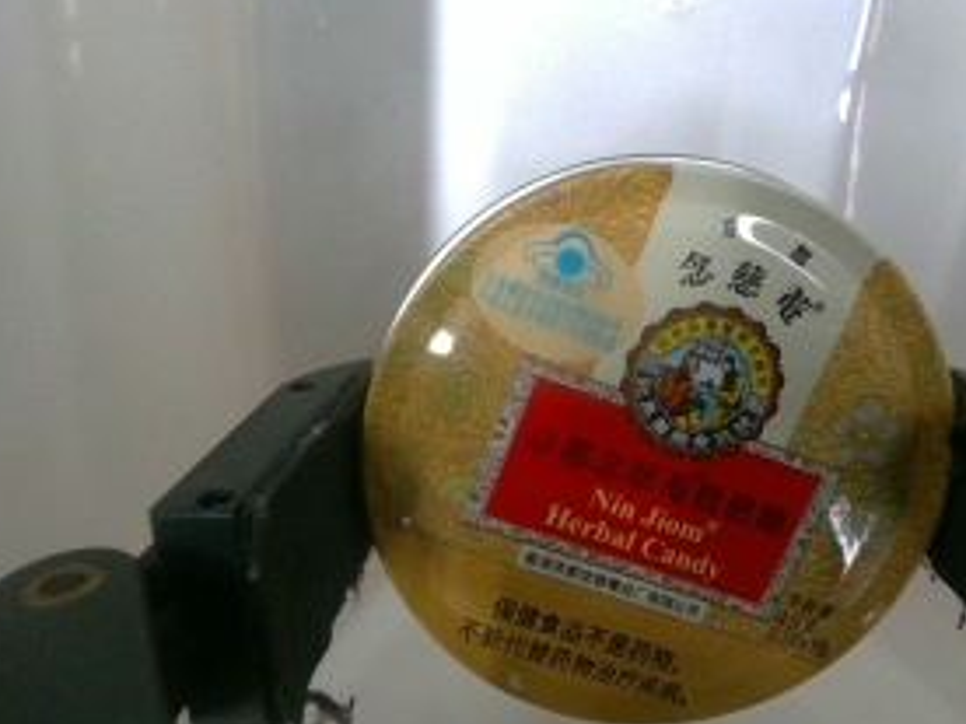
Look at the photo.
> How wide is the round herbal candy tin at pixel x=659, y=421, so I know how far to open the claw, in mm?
About 66 mm across.
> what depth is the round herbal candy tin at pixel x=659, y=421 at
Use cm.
It's about 8.2 cm away.
